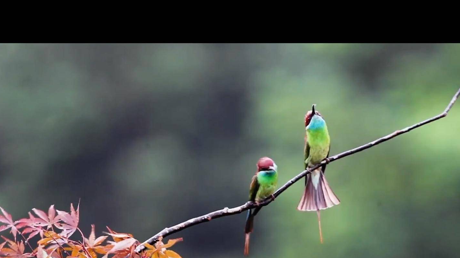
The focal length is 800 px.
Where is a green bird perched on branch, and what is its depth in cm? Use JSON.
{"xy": [313, 157], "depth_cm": 178.2}
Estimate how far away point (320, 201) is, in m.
1.608
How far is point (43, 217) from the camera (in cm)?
123.1
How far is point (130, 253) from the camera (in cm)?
121.4
